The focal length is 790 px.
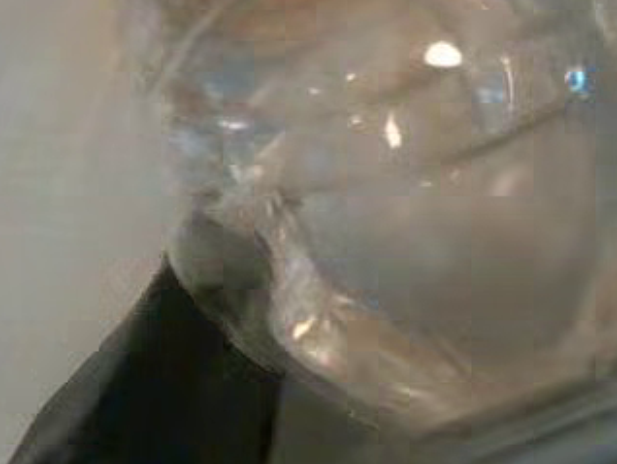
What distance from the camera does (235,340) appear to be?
0.246 feet

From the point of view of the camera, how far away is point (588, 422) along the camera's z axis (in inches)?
2.58

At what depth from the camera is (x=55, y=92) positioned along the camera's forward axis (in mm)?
122

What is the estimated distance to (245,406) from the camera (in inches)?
2.95

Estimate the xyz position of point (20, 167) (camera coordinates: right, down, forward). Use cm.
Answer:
(-4.1, -1.0, 12.1)

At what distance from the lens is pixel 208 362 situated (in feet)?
0.237

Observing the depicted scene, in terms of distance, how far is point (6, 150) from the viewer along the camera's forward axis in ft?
0.401

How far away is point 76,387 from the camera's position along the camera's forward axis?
0.238 feet

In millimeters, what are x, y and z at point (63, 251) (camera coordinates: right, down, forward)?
(-33, 2, 115)

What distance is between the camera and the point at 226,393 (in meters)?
0.073

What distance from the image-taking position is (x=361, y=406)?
2.93 inches
